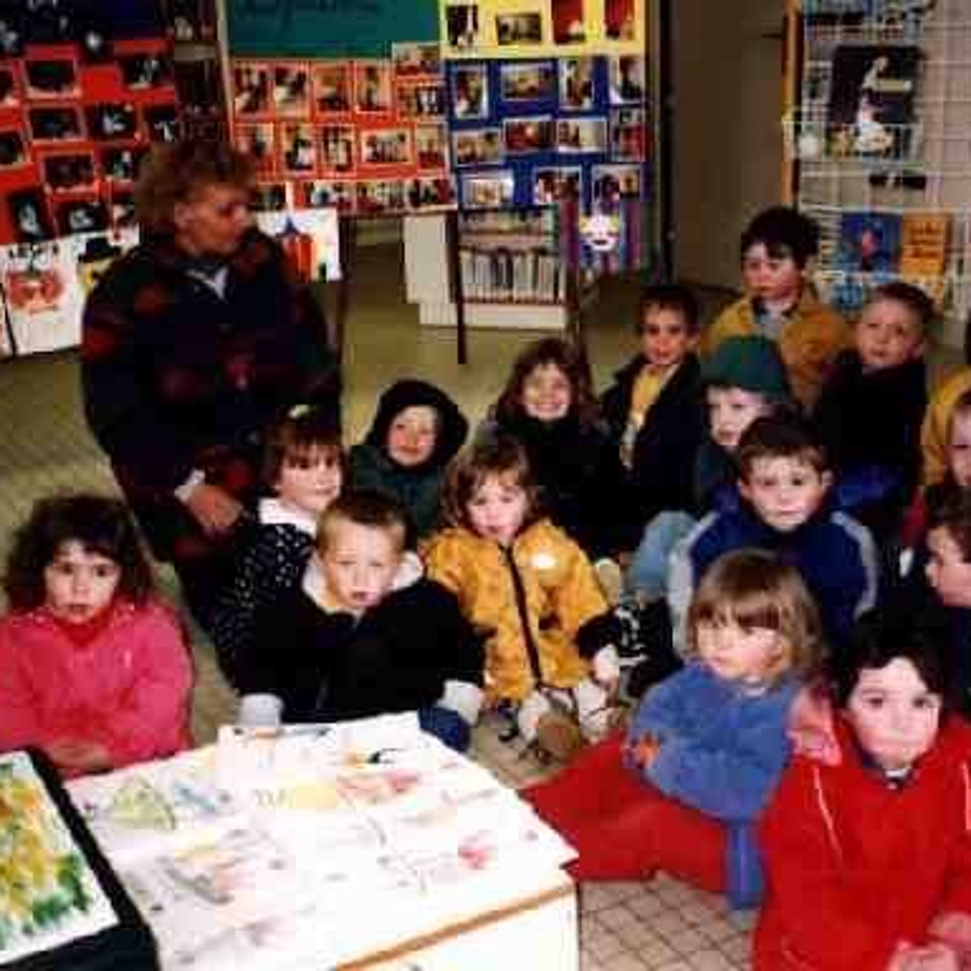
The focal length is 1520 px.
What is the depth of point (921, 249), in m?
4.539
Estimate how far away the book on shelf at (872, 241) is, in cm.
460.5
